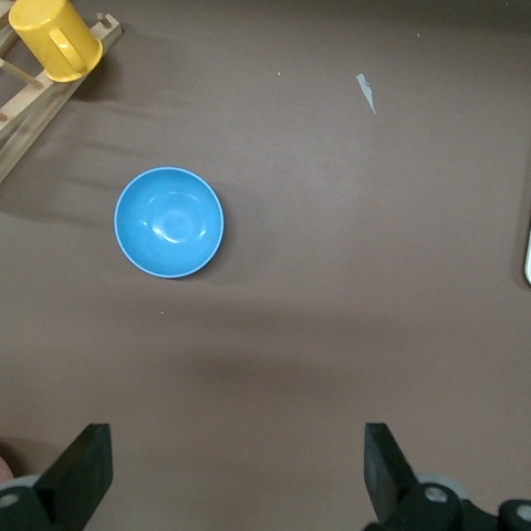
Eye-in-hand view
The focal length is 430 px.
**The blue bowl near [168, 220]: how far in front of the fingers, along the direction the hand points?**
Around 40.5 cm

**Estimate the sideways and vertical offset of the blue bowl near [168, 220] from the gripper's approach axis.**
Left by 11.9 cm / up by 9.2 cm

